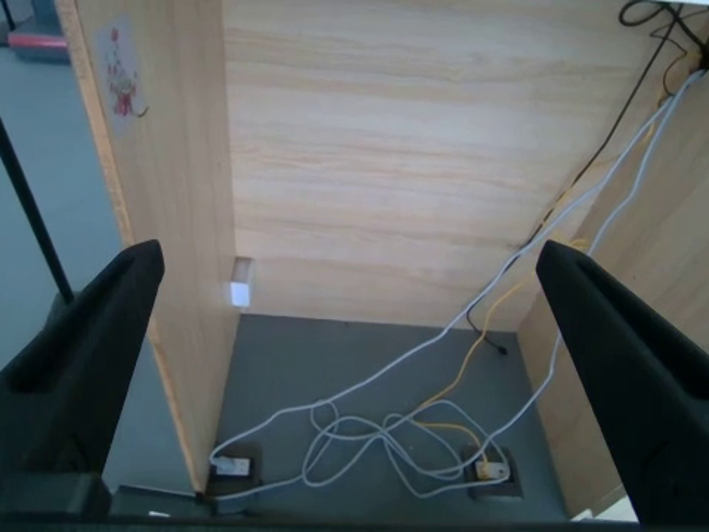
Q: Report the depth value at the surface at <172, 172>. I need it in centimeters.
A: It's 54.2 cm away.
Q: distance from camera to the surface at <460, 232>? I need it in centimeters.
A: Close to 106.2 cm.
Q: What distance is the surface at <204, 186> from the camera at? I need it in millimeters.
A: Its depth is about 718 mm.
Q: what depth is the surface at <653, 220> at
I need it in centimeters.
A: The camera is 87.0 cm from the surface at <653, 220>.
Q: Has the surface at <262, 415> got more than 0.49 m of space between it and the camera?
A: yes
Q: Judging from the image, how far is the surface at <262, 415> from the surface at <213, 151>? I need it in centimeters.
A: Around 57.9 cm, point to point.
